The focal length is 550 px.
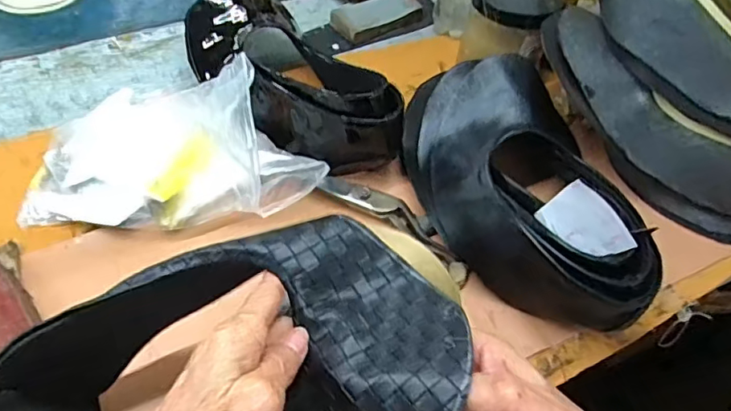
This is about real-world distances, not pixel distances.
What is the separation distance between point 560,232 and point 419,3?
0.38m

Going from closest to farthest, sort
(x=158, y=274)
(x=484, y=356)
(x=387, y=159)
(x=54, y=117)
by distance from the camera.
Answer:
(x=484, y=356) < (x=158, y=274) < (x=387, y=159) < (x=54, y=117)

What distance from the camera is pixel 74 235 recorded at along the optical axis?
1.443ft

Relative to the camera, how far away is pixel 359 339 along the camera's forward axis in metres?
0.28

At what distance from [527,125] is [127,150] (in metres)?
0.34

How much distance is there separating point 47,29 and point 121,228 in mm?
331

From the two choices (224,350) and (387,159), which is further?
(387,159)

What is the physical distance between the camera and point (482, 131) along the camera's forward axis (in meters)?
0.46

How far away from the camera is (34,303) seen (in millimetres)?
395

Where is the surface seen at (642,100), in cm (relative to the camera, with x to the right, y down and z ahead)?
(23.6, -9.0, 47.2)

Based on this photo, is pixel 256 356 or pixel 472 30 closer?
pixel 256 356

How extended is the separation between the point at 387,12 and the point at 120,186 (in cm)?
36.7

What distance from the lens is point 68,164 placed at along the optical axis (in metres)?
0.47

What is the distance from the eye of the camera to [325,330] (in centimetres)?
28.2

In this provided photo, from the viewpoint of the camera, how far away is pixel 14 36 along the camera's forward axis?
1.976ft

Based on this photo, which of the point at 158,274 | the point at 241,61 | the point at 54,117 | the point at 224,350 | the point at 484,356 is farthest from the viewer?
the point at 54,117

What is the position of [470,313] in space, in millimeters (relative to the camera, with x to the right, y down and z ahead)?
(81, 83, 433)

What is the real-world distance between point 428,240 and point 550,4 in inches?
10.98

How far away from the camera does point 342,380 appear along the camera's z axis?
264 mm

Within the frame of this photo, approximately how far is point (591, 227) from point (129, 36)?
52.3cm

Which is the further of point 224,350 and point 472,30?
point 472,30

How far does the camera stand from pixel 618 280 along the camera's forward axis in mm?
369

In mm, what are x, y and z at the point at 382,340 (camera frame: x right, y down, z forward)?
(8, 67, 276)
